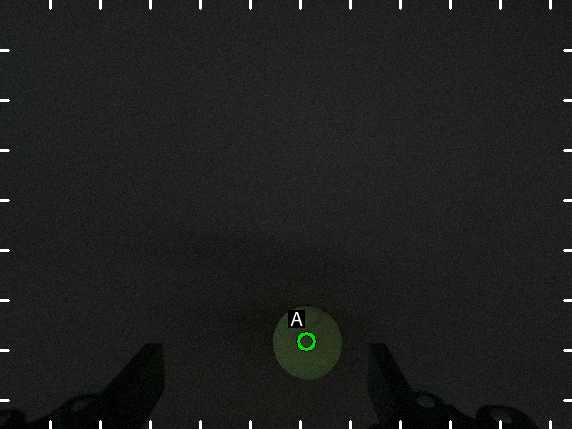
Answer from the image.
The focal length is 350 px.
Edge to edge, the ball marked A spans 7 cm.
